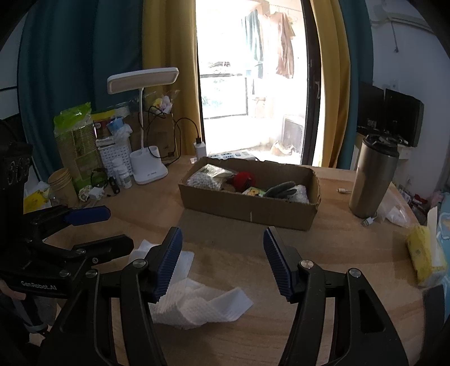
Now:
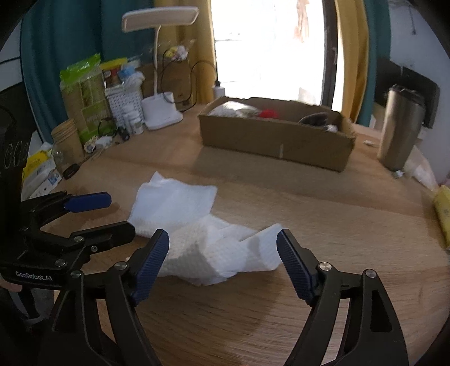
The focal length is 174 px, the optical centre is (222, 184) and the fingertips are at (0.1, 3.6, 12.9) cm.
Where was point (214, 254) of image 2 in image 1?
[189, 310]
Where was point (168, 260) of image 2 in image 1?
[157, 314]
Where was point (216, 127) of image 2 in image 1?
[193, 196]
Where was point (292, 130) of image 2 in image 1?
[258, 202]
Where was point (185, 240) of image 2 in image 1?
[168, 299]
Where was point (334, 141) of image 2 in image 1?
[298, 208]
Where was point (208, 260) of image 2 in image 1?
[184, 315]
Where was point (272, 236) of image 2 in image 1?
[233, 297]
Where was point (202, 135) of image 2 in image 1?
[182, 201]
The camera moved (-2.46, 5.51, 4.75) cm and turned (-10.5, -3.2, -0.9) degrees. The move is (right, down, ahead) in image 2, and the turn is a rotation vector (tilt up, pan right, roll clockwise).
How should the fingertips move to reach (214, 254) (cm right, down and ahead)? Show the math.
Same point in image 1: (189, 310)
Lens distortion: too large to triangulate
Depth by eye ≈ 13.2 cm
Right of the camera ≈ -0.6 cm
Down from the camera ≈ 5.7 cm
From the fingertips = (right, down, depth) − fingertips = (-0.6, 5.7, 13.2) − (0.1, 3.6, 12.9) = (-0.7, 2.1, 0.3) cm
Would closing now pinch that exact spot? no
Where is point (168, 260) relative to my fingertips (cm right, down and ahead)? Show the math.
Same point in image 1: (157, 314)
Lens distortion: too large to triangulate
Depth by eye ≈ 12.7 cm
Right of the camera ≈ -4.4 cm
Down from the camera ≈ 6.2 cm
From the fingertips = (right, down, depth) − fingertips = (-4.4, 6.2, 12.7) − (0.1, 3.6, 12.9) = (-4.5, 2.6, -0.2) cm
Would closing now pinch that exact spot? no
